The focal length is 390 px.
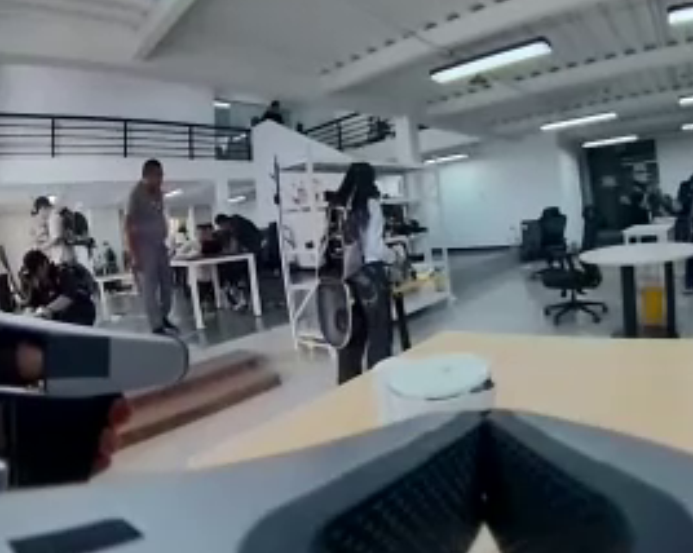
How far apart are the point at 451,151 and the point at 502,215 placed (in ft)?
4.26

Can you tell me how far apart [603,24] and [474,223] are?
12.466ft

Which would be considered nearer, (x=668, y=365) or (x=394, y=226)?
(x=668, y=365)

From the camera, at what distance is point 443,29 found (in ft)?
9.17

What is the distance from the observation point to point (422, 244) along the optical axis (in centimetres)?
508.6

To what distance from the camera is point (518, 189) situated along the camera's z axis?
5.34m

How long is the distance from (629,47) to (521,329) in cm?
325.3

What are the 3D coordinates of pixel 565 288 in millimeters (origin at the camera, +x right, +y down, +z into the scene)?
(2085, 170, 3415)

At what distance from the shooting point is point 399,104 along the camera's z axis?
4692 millimetres

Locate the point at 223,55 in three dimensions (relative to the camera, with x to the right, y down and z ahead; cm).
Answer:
(-118.6, -186.3, 325.4)

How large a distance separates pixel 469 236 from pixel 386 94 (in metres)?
2.75

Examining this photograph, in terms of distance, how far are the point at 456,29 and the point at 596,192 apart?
12.095 feet

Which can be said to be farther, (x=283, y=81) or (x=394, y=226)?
(x=394, y=226)

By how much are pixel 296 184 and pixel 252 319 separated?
1.96 m

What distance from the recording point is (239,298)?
5.26 metres

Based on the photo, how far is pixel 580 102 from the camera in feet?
13.79

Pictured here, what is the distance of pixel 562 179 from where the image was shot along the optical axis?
4.81 meters

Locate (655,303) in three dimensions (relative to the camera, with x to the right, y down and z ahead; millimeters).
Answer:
(2574, 332, 2660)

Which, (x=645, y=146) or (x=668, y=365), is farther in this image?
(x=645, y=146)

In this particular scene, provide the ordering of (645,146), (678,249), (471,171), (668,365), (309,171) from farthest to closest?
(471,171) → (645,146) → (309,171) → (678,249) → (668,365)

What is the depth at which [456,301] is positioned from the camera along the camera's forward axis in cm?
503.2

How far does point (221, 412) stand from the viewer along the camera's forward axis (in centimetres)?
293.2

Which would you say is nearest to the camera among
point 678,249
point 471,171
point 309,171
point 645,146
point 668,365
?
point 668,365
